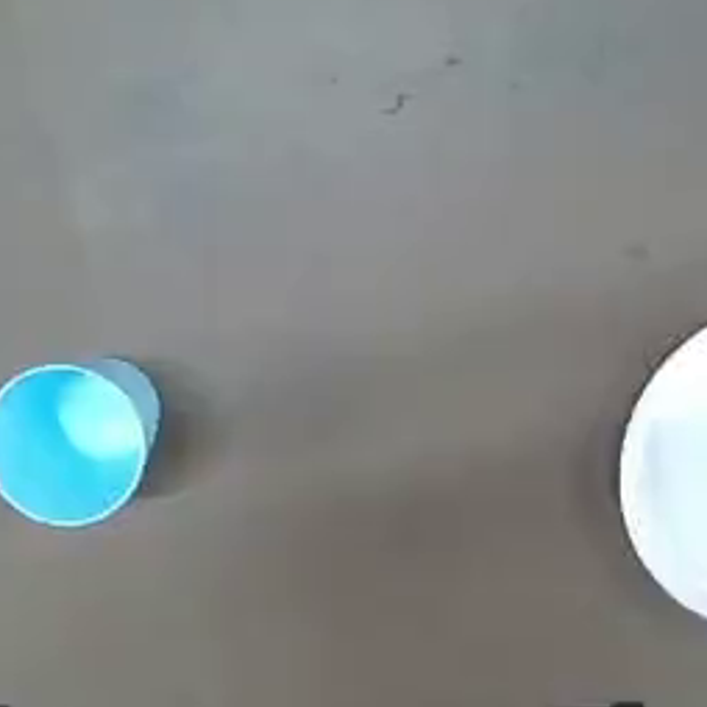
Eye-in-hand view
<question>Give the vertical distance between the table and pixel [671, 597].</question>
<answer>0 mm</answer>
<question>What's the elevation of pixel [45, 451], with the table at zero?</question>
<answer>33 mm</answer>
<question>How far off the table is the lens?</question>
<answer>566 mm</answer>
